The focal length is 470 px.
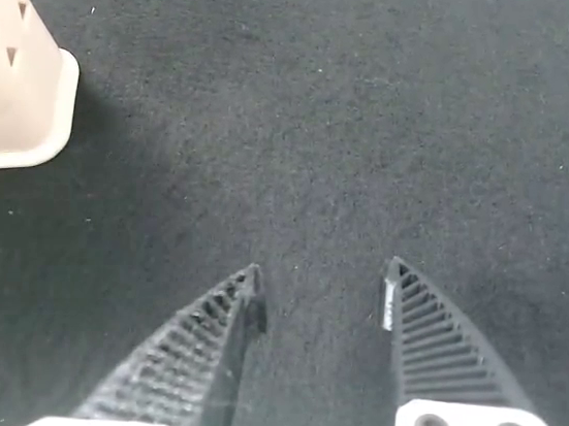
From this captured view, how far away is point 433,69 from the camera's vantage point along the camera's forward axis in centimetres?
25.4

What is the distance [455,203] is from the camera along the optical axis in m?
0.22

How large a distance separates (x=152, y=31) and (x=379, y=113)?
0.14 m

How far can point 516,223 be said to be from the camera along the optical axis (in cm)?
21.4

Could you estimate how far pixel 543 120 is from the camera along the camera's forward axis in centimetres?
23.8

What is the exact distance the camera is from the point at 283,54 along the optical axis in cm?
26.5

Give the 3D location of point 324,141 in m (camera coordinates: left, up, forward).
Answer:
(-0.021, 0.037, 0.242)

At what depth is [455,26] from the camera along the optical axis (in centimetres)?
26.4

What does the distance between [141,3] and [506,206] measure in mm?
235

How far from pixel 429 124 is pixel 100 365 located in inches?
7.55

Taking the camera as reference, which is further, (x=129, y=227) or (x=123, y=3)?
(x=123, y=3)

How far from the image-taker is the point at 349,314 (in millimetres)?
204

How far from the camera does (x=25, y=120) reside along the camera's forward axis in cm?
22.2

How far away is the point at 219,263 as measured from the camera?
8.40 inches

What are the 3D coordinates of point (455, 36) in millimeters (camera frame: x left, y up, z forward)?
(-96, 99, 261)

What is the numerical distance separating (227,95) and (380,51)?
89mm

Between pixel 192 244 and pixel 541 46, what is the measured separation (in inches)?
8.55

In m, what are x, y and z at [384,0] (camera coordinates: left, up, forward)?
(-0.058, 0.124, 0.271)

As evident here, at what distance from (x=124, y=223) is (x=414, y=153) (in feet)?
0.48
